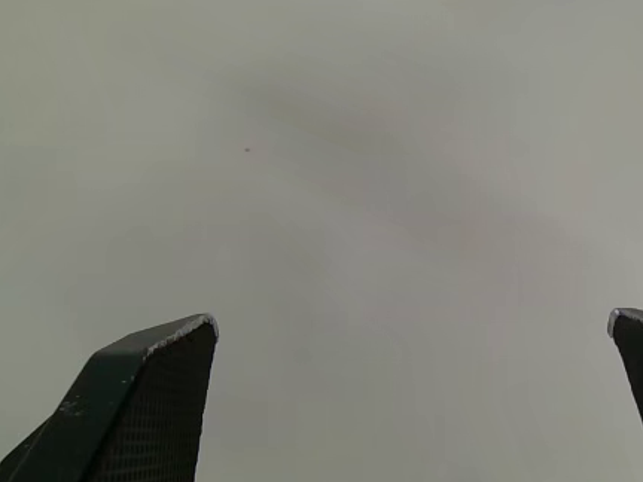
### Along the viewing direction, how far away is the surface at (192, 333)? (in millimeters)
Roughly 90 millimeters.

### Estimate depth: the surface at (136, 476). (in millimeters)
Roughly 67 millimeters.

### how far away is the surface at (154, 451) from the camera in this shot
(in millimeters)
Roughly 72 millimeters.

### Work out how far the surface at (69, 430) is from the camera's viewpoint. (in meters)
Roughly 0.063 meters.

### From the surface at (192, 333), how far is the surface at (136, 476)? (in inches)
Roughly 1.0 inches.

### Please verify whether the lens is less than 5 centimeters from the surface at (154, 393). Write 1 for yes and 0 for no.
0

